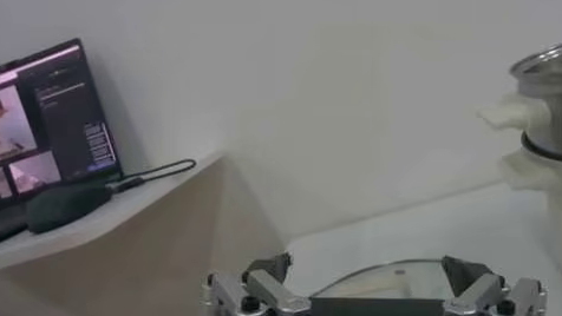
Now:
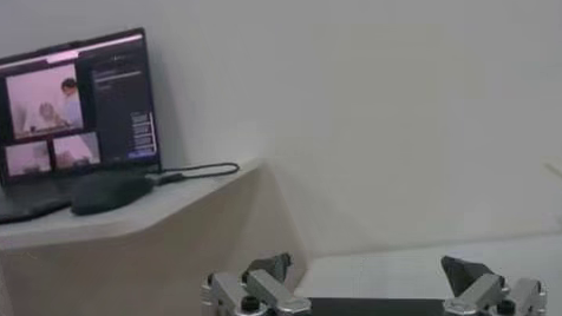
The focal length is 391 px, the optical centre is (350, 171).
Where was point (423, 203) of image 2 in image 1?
[385, 169]
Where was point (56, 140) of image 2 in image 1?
[12, 165]
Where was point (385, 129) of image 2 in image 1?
[337, 103]
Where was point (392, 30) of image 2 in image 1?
[328, 3]
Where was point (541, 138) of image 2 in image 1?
[487, 89]
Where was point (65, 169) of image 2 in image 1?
[26, 192]
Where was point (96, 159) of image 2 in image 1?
[56, 177]
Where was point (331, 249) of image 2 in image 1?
[305, 228]
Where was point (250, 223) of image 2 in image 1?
[223, 216]
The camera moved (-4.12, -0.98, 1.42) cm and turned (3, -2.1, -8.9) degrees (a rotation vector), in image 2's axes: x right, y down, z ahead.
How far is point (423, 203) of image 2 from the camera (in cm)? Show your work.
Match in image 1: (385, 169)
Lens distortion: small
Without the rotation = (385, 169) rotated by (-3, 2.1, 8.9) degrees = (398, 196)
Parallax in x = 398 - 423 = -25 px
Pixels from centre = 398 - 350 = 48 px
Depth = (focal length × move right - pixels from centre × move ahead) / parallax = (391 × (-4.12) - 48 × 1.42) / (-25) = (-1610.92 - 68.16) / (-25) = -1679.08 / (-25) = 67.2 cm
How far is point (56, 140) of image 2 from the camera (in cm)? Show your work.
Match in image 1: (12, 165)
Lens distortion: small
Without the rotation = (12, 165) rotated by (-3, 2.1, 8.9) degrees = (40, 136)
Parallax in x = 40 - 56 = -16 px
Pixels from centre = 40 - 350 = -310 px
Depth = (focal length × move right - pixels from centre × move ahead) / parallax = (391 × (-4.12) - (-310) × 1.42) / (-16) = (-1610.92 - (-440.2)) / (-16) = -1170.72 / (-16) = 73.2 cm
